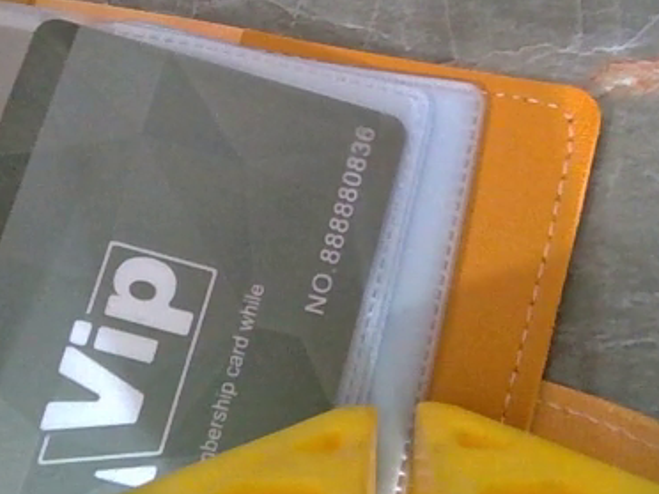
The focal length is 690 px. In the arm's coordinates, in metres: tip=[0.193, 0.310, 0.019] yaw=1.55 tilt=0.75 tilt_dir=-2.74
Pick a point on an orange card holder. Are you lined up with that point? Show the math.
Orange card holder: at (525, 223)
Spot straight below the gripper: (401, 438)
Error right in the image ~ 0.018 m
Error up in the image ~ 0.028 m
Image right, in the arm's axes = (cos(yaw), sin(yaw)) = (cos(1.55), sin(1.55)) = (0.021, 1.000)
Image up, in the arm's axes = (-sin(yaw), cos(yaw)) = (-1.000, 0.021)
Move = error right * image right + error up * image up = 0.018 * (0.021, 1.000) + 0.028 * (-1.000, 0.021) = (-0.028, 0.019) m
New position = tip + move = (0.193, 0.310) + (-0.028, 0.019) = (0.165, 0.329) m
Distance to move = sqrt((-0.028)**2 + 0.019**2) = 0.034 m
Lined up (within 0.02 m)? 0.034 >= 0.02, so no
